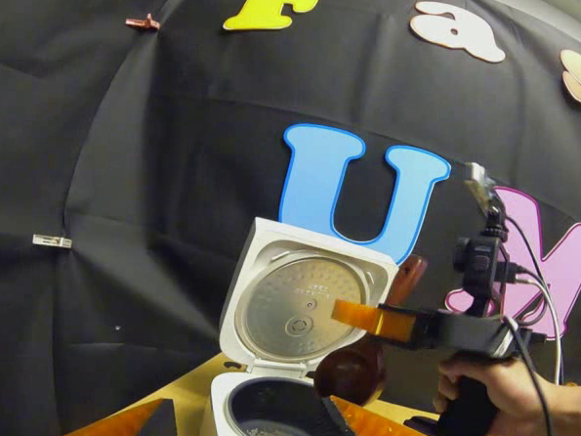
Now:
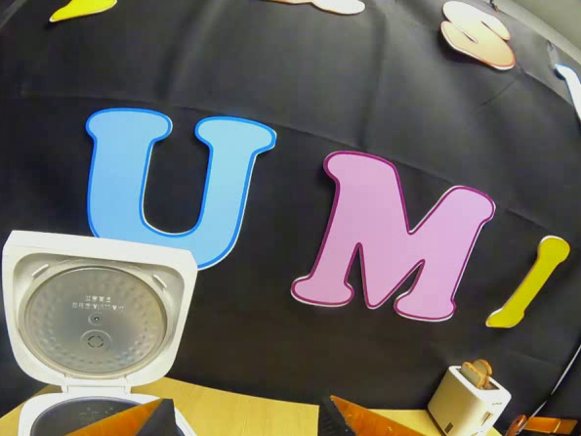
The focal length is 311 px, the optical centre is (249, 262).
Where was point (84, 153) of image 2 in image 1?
[281, 161]
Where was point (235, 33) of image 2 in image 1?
[409, 70]
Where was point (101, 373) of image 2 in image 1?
[287, 357]
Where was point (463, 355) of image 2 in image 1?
[560, 377]
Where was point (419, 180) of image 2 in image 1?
[551, 215]
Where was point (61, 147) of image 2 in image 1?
[255, 151]
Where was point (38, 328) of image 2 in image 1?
[254, 309]
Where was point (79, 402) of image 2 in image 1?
[264, 381]
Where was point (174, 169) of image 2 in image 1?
[362, 186]
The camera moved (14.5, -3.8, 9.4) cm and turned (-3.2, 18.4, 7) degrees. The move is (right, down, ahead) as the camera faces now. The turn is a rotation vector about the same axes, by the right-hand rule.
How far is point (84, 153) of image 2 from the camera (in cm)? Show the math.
In image 1: (281, 161)
Lens distortion: too large to triangulate
Estimated depth ≈ 48.7 cm
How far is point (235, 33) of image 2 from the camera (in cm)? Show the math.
In image 1: (409, 70)
Lens distortion: too large to triangulate
Estimated depth ≈ 42.9 cm
